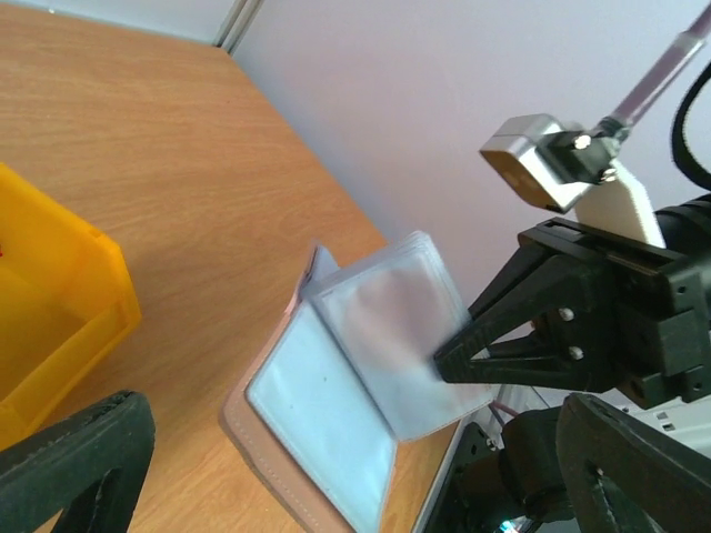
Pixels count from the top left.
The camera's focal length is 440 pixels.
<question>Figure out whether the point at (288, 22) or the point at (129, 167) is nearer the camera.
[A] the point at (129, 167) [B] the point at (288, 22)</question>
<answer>[A] the point at (129, 167)</answer>
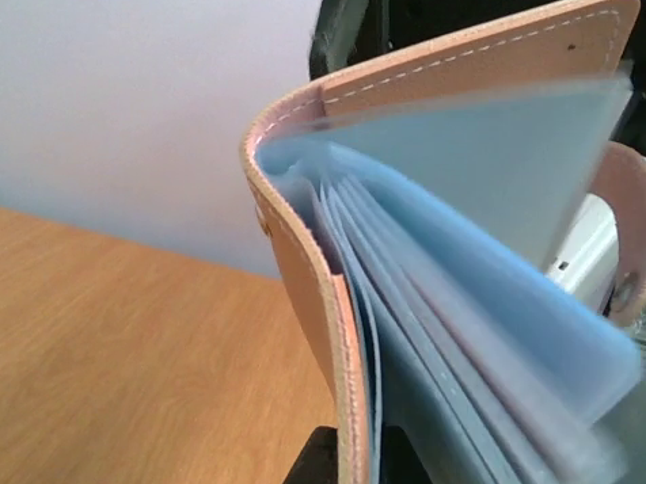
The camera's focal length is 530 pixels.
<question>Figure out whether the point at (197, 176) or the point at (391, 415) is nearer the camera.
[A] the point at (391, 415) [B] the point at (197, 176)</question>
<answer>[A] the point at (391, 415)</answer>
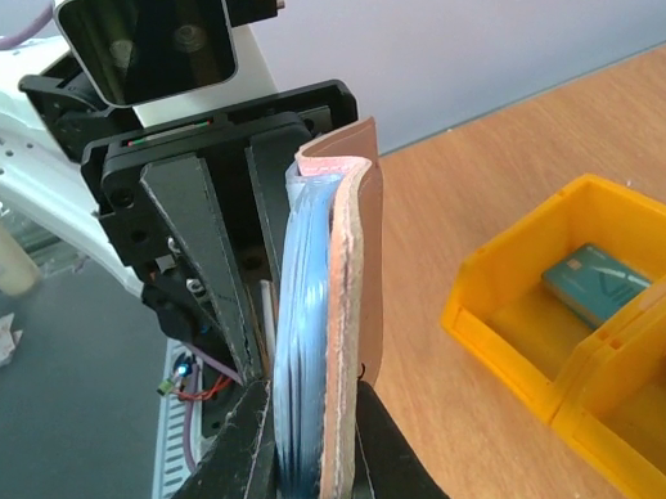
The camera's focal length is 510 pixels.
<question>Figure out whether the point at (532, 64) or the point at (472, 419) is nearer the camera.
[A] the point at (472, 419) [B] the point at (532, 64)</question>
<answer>[A] the point at (472, 419)</answer>
